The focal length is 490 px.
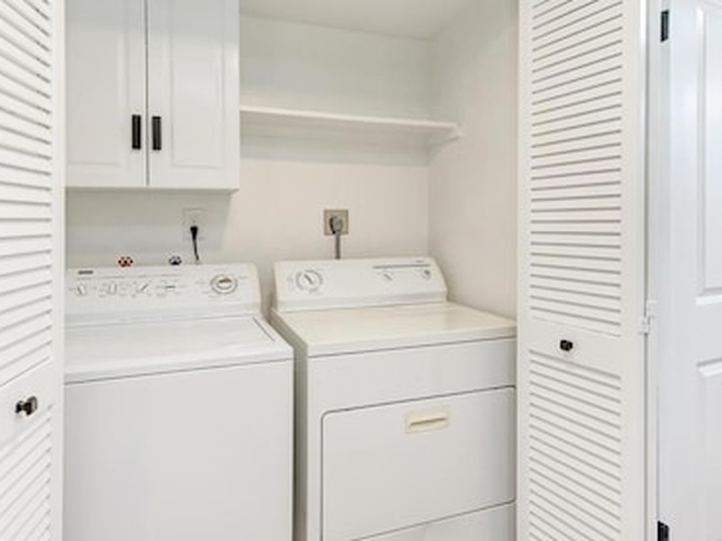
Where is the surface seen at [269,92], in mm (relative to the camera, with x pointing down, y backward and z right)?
(-832, -2214, -424)

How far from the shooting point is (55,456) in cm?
119

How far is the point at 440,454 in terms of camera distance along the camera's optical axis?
1665mm

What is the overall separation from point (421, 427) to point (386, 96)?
1580 millimetres

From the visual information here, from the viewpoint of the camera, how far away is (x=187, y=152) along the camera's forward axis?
5.94 feet

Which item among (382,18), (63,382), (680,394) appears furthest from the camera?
(382,18)

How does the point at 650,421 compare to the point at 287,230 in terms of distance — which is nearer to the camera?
the point at 650,421

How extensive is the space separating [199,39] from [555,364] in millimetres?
1676

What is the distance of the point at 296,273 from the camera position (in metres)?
2.08

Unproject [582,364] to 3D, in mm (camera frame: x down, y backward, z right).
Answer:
(259, -1424, 628)

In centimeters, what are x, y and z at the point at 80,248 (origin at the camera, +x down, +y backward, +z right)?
(-10, -198, -112)

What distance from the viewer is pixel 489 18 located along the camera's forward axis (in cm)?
194

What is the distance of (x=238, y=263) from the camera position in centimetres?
213

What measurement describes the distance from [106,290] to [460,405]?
4.30ft

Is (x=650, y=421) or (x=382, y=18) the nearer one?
(x=650, y=421)

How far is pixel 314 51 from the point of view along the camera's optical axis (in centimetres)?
226

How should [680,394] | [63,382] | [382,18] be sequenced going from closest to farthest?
[63,382]
[680,394]
[382,18]

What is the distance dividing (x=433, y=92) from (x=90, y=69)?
1536 mm

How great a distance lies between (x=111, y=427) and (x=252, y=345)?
413 millimetres

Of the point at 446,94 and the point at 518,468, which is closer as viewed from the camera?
the point at 518,468

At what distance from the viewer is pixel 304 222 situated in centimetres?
232

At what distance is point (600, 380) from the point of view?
4.55 feet

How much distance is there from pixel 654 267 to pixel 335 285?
1.21 metres
